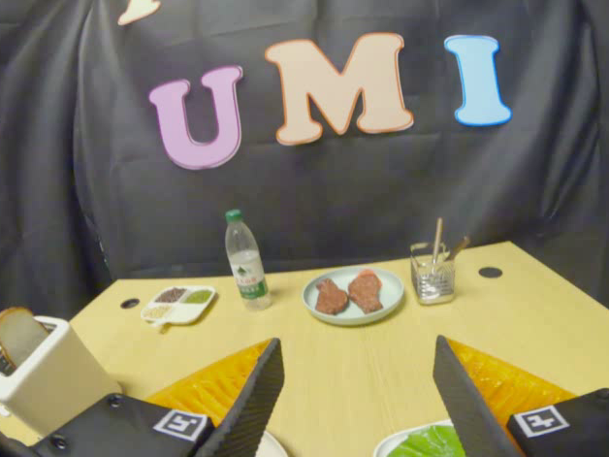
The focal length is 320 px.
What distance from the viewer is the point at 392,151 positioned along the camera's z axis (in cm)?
84.2

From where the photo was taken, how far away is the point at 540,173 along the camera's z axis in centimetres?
76.9

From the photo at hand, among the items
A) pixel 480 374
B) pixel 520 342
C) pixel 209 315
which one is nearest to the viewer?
pixel 480 374

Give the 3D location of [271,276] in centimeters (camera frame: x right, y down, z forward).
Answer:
(-9.5, 14.8, 86.2)

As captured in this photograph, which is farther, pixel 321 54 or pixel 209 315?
pixel 321 54

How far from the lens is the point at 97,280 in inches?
38.37

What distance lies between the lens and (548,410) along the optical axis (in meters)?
0.056

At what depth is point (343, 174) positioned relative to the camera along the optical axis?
87.7cm

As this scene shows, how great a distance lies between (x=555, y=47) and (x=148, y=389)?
4.732 ft

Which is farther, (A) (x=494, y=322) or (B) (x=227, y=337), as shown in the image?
(B) (x=227, y=337)

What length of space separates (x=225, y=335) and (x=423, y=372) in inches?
15.24

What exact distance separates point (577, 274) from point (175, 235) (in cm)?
140.2

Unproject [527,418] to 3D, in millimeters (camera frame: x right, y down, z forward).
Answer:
(57, 62, 56)

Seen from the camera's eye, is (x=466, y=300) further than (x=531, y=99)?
No

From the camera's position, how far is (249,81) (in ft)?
2.668

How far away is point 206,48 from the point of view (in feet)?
2.589

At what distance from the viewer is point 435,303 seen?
0.603m

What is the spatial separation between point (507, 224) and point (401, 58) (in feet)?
2.168

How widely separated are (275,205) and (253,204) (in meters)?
0.067

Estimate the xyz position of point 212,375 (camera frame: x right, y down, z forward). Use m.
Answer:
(-0.039, 0.065, 0.109)

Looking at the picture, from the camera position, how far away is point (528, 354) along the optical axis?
38.6 cm

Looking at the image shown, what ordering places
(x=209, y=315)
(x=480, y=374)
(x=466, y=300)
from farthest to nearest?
(x=209, y=315) > (x=466, y=300) > (x=480, y=374)

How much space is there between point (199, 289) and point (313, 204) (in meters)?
0.418
